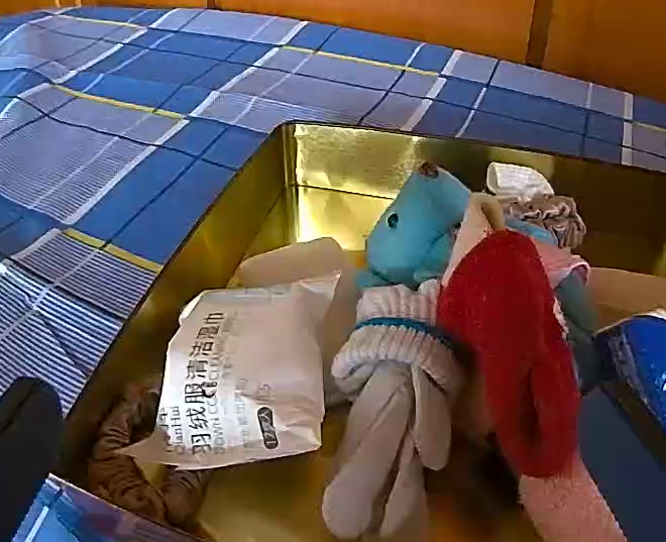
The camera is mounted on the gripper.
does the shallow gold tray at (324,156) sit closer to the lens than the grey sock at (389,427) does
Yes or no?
no
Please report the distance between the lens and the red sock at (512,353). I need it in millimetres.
223 mm
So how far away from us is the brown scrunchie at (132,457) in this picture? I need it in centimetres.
24.1 cm
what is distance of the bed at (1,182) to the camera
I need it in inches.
16.9 in
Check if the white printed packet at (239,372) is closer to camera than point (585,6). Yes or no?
yes
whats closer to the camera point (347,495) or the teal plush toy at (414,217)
point (347,495)
